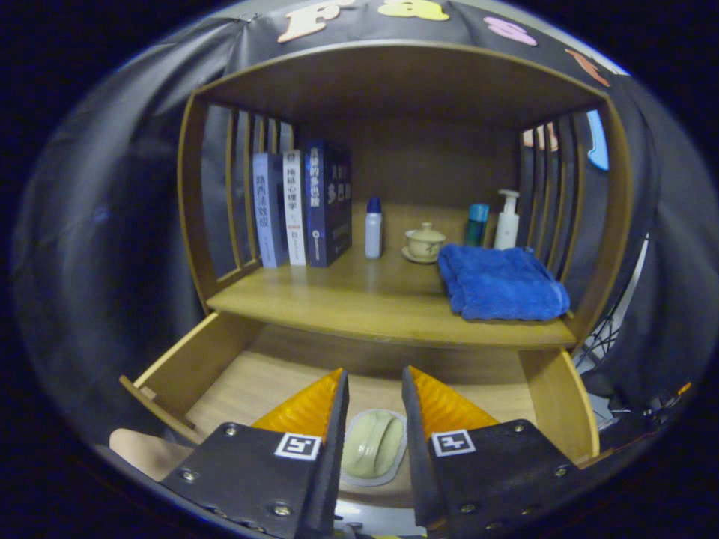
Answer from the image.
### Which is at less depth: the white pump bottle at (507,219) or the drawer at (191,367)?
The drawer, it seems.

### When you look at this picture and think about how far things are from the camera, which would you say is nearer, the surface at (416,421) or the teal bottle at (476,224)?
The surface at (416,421) is nearer the lens.

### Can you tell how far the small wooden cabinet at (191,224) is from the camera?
29.1 cm or so.

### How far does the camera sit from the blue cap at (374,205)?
The blue cap at (374,205) sits about 49.7 cm away.

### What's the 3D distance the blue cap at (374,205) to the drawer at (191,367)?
~48.3 cm

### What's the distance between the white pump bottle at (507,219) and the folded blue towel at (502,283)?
approx 24.3 cm

